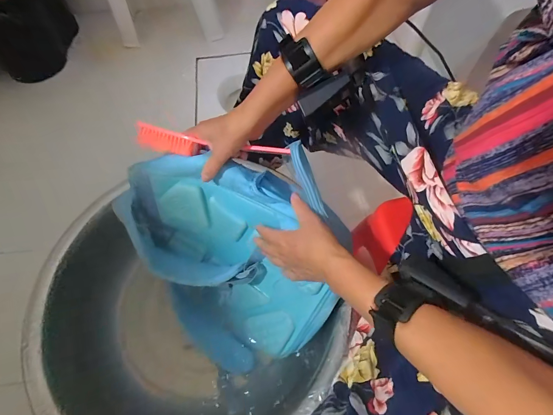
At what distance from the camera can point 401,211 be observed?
483mm

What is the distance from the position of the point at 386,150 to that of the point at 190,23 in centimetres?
139.0

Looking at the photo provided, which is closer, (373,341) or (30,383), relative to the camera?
(373,341)

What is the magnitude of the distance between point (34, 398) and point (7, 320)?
295 mm

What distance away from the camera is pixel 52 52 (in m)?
1.09

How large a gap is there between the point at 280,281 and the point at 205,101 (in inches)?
34.24

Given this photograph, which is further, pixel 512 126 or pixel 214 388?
pixel 214 388

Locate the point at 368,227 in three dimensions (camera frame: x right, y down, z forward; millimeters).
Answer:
(162, 35, 518)

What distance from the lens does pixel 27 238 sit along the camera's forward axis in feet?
3.60

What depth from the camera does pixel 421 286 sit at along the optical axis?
286mm

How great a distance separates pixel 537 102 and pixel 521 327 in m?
0.20

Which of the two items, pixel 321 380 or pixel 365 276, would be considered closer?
pixel 365 276

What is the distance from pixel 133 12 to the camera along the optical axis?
4.274 feet

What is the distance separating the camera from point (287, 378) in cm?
54.5

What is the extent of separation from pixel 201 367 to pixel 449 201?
55.7 centimetres

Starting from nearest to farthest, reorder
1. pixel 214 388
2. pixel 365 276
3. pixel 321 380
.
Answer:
pixel 365 276 < pixel 321 380 < pixel 214 388

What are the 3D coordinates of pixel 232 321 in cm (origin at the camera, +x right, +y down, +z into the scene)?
(-8.5, 22.0, 57.0)

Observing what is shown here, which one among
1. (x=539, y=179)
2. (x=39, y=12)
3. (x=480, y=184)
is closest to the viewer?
(x=539, y=179)

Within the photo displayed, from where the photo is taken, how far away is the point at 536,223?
225mm

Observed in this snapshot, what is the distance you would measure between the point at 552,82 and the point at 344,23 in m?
0.22

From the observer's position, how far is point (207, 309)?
57.4cm

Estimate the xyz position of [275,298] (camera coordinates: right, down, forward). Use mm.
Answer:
(-1, 163, 531)

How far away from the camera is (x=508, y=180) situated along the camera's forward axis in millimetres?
207
